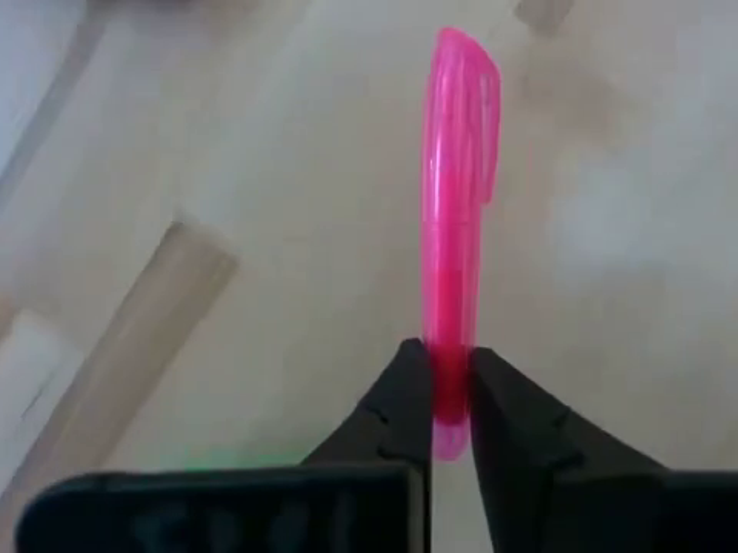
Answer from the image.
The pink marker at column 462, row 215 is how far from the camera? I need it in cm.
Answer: approximately 10.0 centimeters
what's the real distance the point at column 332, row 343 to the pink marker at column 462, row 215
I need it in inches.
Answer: approximately 2.2 inches
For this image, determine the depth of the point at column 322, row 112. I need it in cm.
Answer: approximately 12.8 centimeters
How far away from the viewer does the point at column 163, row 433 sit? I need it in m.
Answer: approximately 0.149 meters
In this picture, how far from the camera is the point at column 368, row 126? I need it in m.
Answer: approximately 0.126 meters
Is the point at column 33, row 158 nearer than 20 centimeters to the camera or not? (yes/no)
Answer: yes
